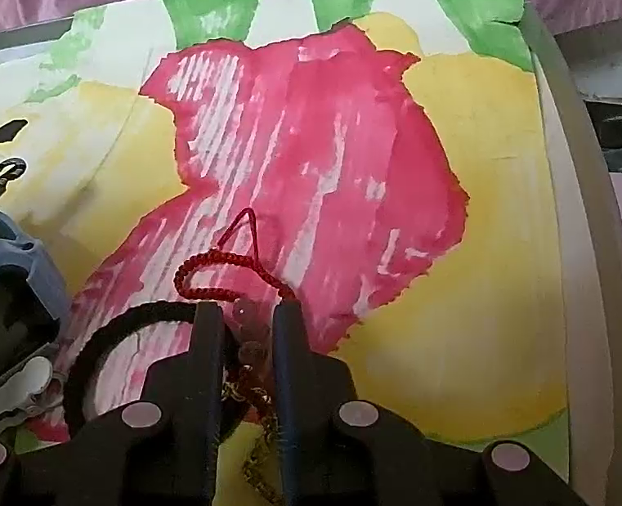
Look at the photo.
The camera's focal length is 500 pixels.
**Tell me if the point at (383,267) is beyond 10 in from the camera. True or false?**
false

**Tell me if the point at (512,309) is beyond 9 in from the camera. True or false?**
false

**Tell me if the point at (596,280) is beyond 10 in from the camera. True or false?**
false

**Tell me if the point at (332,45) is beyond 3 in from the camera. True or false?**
true

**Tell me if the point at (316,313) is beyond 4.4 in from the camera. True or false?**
true

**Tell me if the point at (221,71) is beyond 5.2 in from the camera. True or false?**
true

